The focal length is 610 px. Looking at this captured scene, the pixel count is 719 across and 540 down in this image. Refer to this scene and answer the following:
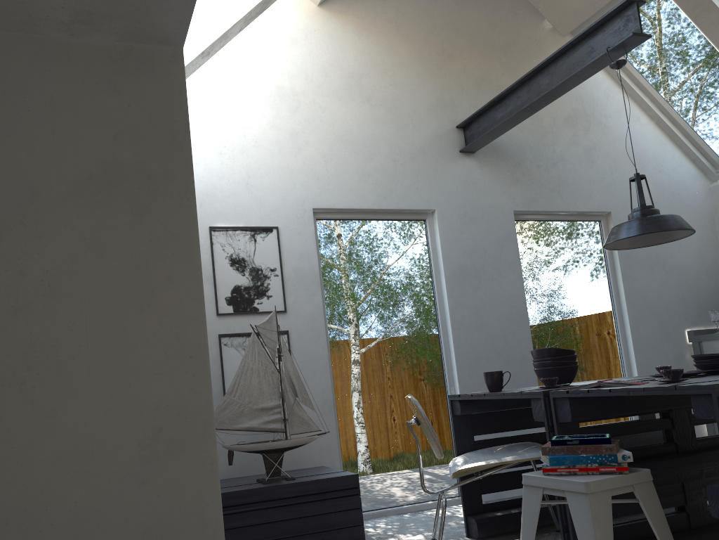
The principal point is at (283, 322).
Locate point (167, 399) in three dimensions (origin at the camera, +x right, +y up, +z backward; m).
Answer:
(-0.38, -0.25, -1.99)

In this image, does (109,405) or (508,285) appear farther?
(508,285)

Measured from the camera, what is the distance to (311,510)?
130 inches

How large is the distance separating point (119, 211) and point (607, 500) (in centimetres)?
193

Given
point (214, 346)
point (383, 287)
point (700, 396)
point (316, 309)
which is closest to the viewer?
point (700, 396)

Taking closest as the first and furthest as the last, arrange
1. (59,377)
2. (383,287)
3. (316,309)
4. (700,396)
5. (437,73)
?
(59,377) → (700,396) → (316,309) → (383,287) → (437,73)

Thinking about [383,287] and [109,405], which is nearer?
[109,405]

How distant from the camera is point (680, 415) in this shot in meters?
2.96

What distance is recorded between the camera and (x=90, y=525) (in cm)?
187

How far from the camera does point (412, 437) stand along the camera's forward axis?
14.2 ft

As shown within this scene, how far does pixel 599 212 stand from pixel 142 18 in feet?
14.3

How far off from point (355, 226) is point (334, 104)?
34.6 inches

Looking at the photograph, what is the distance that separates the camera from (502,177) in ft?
15.7

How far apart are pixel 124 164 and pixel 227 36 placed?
4.96 ft

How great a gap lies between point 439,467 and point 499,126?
2.42 meters

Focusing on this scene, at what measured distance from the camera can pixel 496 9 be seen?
4995 millimetres

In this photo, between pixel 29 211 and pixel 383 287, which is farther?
pixel 383 287

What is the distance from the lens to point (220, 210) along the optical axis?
13.2 ft

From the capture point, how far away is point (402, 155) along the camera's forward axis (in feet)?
14.8

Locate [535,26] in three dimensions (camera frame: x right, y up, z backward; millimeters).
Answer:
(2118, 2457, -5103)

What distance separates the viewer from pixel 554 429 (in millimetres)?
2788

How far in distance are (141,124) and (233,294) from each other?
1948mm

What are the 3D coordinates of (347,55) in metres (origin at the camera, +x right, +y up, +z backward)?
(0.49, 1.95, -4.50)
